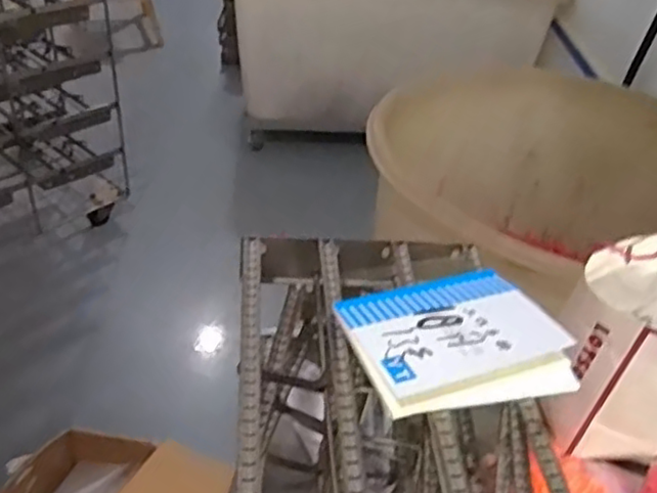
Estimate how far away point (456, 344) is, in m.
0.568
